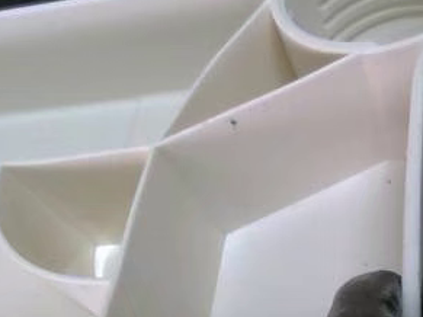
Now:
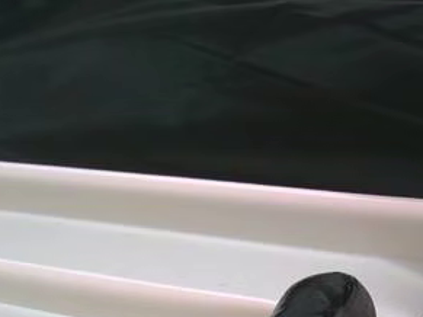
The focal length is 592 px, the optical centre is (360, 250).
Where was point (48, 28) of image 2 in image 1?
out of view
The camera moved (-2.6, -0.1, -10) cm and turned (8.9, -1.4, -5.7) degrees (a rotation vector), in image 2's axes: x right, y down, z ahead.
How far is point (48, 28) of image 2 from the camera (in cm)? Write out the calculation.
Match in image 1: out of view, so can't triangulate
Depth ≈ 52.0 cm
